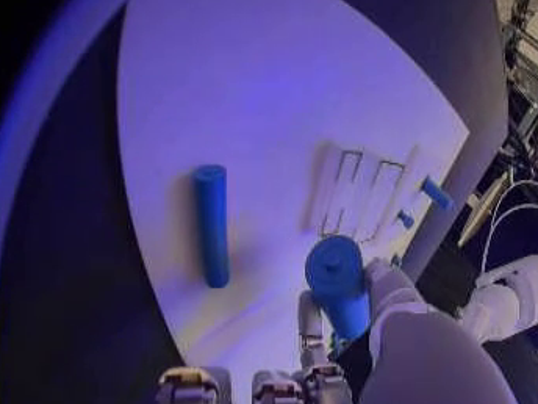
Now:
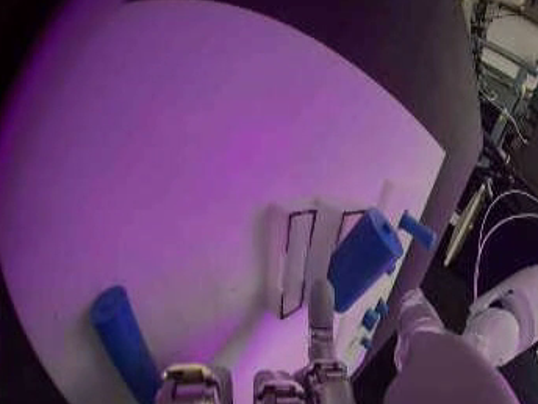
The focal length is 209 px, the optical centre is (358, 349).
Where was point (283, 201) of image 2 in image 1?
[337, 140]
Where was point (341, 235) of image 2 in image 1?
[377, 179]
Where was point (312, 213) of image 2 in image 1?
[358, 155]
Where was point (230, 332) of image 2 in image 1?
[278, 238]
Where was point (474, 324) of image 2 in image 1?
[478, 296]
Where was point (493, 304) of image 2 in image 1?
[498, 281]
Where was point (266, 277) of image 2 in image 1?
[313, 200]
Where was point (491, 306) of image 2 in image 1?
[496, 282]
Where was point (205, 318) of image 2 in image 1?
[264, 219]
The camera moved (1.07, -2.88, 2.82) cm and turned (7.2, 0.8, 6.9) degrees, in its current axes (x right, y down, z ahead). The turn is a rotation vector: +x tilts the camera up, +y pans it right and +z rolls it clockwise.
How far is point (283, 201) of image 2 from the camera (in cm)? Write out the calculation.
In image 1: (337, 140)
Lens distortion: too large to triangulate
Estimated depth ≈ 9.2 cm
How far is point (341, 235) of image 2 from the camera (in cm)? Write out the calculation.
In image 1: (377, 179)
Lens distortion: too large to triangulate
Estimated depth ≈ 12.5 cm
